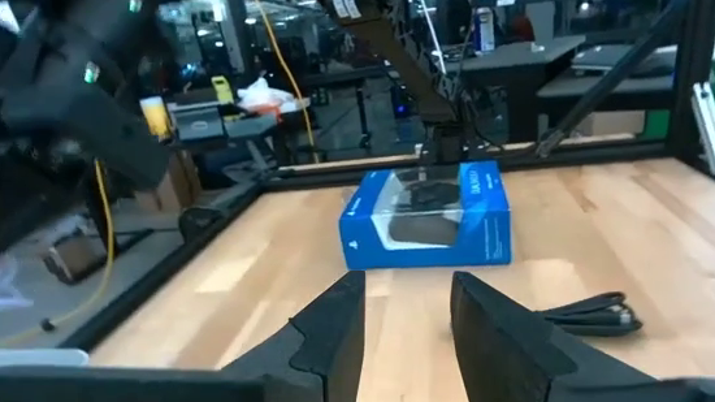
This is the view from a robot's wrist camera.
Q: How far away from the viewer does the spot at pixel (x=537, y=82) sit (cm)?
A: 102.0 cm
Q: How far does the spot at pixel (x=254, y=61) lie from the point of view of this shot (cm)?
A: 335.9 cm
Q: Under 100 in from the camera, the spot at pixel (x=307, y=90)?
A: nope
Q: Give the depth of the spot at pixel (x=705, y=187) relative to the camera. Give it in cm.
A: 52.0 cm
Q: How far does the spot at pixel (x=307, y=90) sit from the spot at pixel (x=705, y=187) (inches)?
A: 123.9 in
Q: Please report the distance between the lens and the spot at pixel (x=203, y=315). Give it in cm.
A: 44.8 cm
